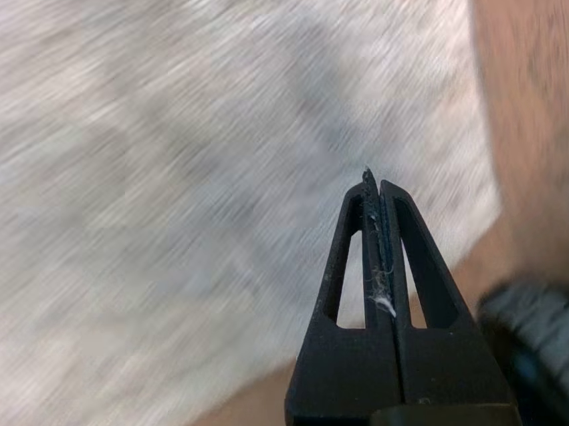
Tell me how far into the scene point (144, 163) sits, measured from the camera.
Around 0.262 m.
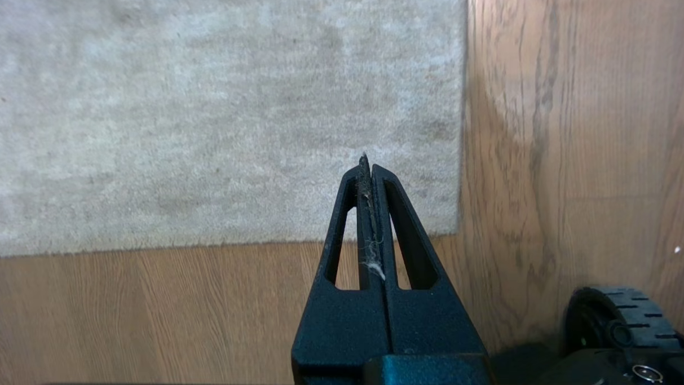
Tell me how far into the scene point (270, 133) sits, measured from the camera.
Around 0.506 m.
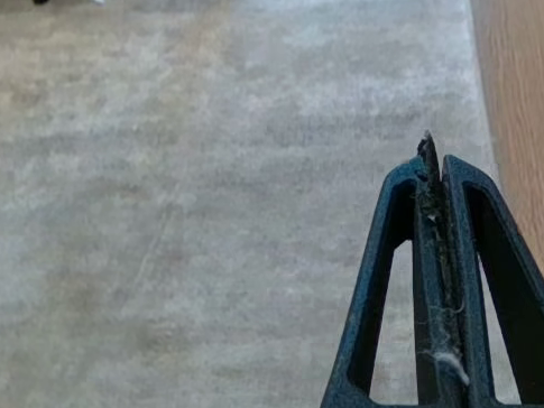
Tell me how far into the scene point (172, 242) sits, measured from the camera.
Around 0.997 m.
